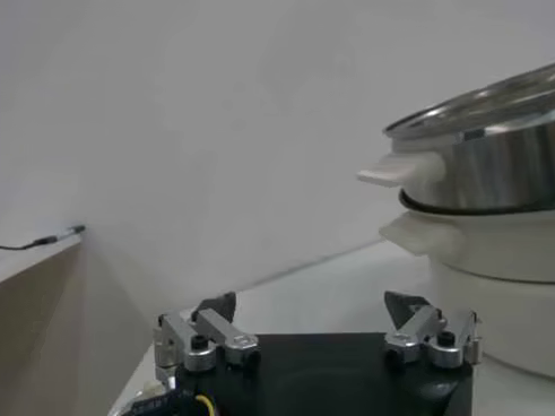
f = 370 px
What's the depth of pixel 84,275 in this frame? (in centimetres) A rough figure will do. Approx. 72 cm
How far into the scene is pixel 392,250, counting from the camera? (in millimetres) Approx. 638 mm
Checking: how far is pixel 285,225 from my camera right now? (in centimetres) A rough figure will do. Approx. 70 cm
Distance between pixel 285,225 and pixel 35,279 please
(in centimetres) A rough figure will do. Approx. 49 cm
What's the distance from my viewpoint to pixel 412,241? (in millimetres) Approx. 302 mm
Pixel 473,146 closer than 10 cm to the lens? No
